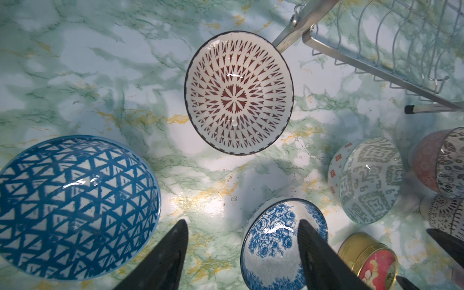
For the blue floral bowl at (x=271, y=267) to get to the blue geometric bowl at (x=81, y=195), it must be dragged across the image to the left.
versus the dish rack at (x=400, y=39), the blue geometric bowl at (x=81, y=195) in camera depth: closer
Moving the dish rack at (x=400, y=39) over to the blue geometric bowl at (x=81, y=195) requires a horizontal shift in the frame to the left.
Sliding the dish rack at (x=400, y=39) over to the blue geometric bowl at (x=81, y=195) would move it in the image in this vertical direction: down.
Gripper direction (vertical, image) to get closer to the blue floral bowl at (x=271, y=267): down.
